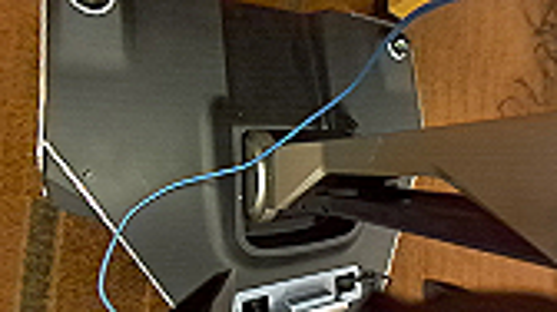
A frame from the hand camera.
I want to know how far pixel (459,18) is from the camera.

Around 111 centimetres.

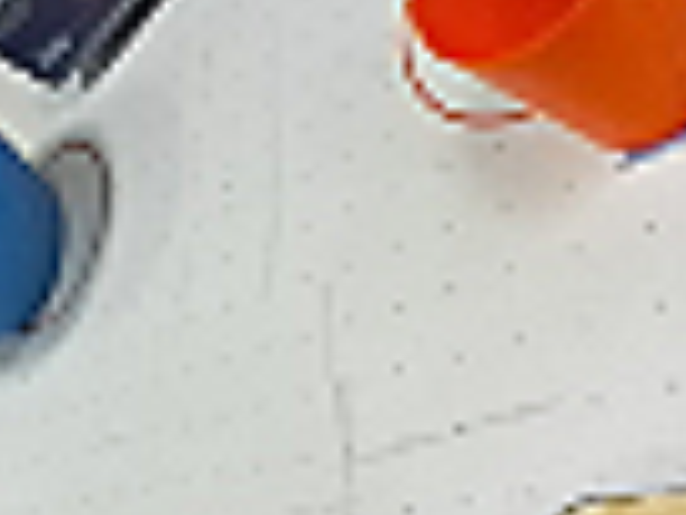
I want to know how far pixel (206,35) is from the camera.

Around 51 centimetres.

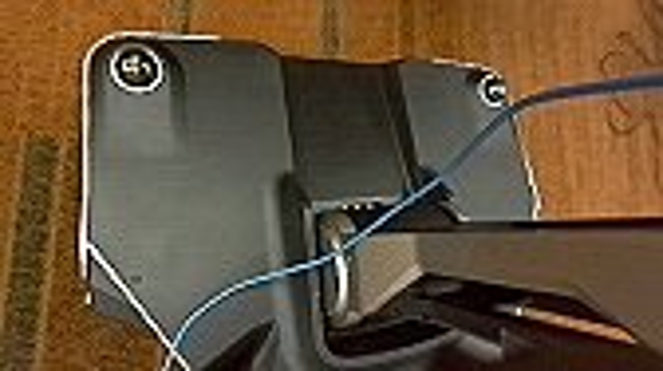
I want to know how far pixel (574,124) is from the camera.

Around 110 centimetres.

